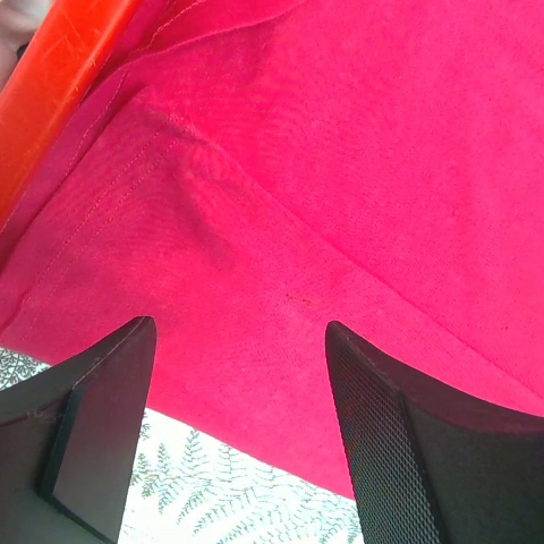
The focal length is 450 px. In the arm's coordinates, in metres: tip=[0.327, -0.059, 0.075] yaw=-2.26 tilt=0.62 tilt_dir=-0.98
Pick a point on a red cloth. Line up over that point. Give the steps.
Red cloth: at (275, 169)
Spot straight below the gripper: (213, 281)
Offset right in the picture ≈ 0.028 m
Offset up in the picture ≈ 0.049 m
Picture right, in the arm's axes = (cos(yaw), sin(yaw)) = (cos(-2.26), sin(-2.26)) = (-0.636, -0.772)
Picture up, in the arm's axes = (-sin(yaw), cos(yaw)) = (0.772, -0.636)
Move = offset right * picture right + offset up * picture up = 0.028 * (-0.636, -0.772) + 0.049 * (0.772, -0.636) = (0.020, -0.053) m
Target = tip + move = (0.327, -0.059) + (0.020, -0.053) = (0.347, -0.112) m
Length of the move = sqrt(0.020^2 + (-0.053)^2) = 0.057 m
Lined up already (within 0.02 m)? 0.057 >= 0.02, so no
